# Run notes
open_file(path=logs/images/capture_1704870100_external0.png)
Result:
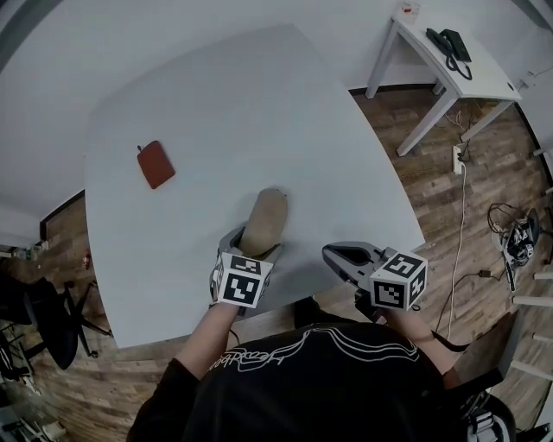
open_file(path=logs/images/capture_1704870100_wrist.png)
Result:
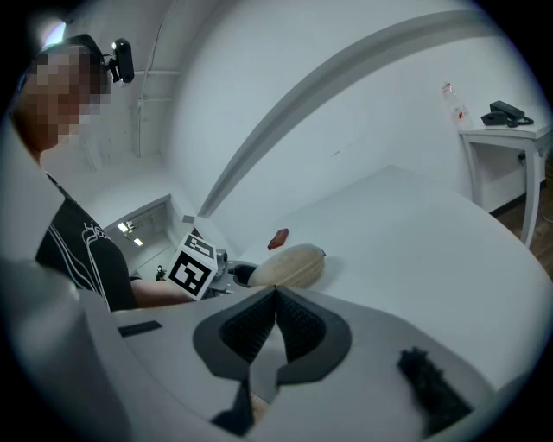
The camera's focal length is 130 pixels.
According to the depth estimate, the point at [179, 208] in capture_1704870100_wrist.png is 187.8 centimeters from the camera.
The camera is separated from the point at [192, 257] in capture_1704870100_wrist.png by 16.3 centimeters.
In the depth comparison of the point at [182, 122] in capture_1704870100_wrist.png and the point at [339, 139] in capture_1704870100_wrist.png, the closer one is the point at [339, 139] in capture_1704870100_wrist.png.
